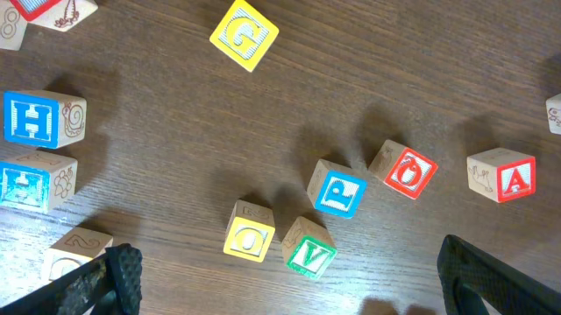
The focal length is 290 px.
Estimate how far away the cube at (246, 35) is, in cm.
16.1
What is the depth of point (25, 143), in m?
0.172
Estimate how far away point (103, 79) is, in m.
0.195
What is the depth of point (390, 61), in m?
0.210
